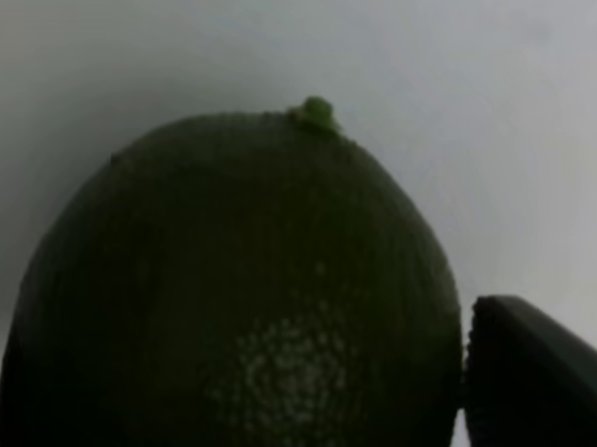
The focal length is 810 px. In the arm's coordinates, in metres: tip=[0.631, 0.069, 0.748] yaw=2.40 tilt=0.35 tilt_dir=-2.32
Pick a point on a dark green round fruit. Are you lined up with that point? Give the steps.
Dark green round fruit: pixel (230, 286)
Going straight down, the gripper lands at: (225, 328)
Error right in the picture ≈ 0.000 m
Error up in the picture ≈ 0.015 m
Picture right, in the arm's axes = (cos(yaw), sin(yaw)) = (cos(2.40), sin(2.40)) = (-0.737, 0.675)
Picture up, in the arm's axes = (-sin(yaw), cos(yaw)) = (-0.675, -0.737)
Move = error right × picture right + error up × picture up = 0.000 × (-0.737, 0.675) + 0.015 × (-0.675, -0.737) = (-0.010, -0.011) m
Target = tip + move = (0.631, 0.069) + (-0.010, -0.011) = (0.621, 0.058) m
Distance to move = √((-0.010)² + (-0.011)²) = 0.015 m
Lined up (within 0.02 m)? 0.015 < 0.02, so yes
